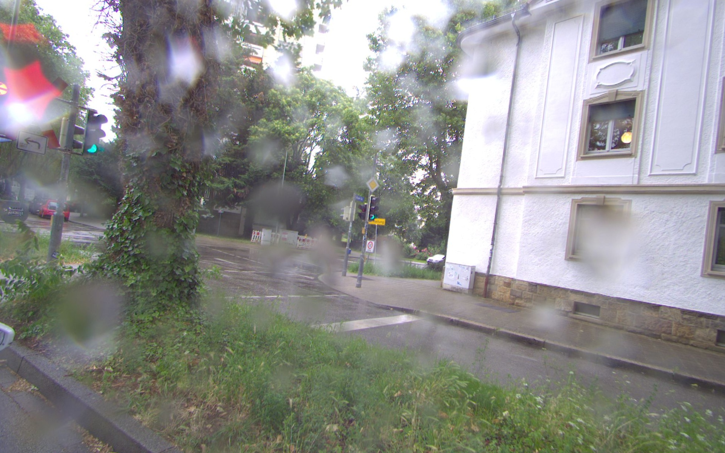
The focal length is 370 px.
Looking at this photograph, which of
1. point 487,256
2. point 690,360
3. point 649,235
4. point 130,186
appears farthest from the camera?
point 130,186

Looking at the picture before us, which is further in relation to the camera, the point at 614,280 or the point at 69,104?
the point at 614,280

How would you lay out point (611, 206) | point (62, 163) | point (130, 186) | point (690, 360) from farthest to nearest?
point (130, 186) > point (611, 206) > point (690, 360) > point (62, 163)

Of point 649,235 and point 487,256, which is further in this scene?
point 487,256

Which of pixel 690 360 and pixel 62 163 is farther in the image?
pixel 690 360

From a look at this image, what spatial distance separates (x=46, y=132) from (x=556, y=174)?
509 inches

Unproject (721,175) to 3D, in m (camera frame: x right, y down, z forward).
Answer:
(8.67, -1.44, 9.05)

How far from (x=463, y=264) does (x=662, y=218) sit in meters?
6.27

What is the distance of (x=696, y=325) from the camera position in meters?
9.08

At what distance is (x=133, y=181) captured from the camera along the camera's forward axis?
33.6 metres

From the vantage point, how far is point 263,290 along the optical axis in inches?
377

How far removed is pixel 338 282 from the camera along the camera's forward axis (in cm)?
1398

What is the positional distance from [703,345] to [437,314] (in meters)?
6.37

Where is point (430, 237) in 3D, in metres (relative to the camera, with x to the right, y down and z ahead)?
(11.95, 0.18, 66.92)

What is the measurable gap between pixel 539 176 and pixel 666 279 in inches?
177

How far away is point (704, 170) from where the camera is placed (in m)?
9.34

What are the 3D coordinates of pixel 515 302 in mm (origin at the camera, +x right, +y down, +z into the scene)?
(5014, 2104, 12373)

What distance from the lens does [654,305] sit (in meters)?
9.72

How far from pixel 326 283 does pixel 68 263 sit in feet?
24.1

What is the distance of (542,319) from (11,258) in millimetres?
12826

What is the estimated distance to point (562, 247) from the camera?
11.6m

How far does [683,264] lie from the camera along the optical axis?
31.0 ft

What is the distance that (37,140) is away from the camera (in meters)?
6.46
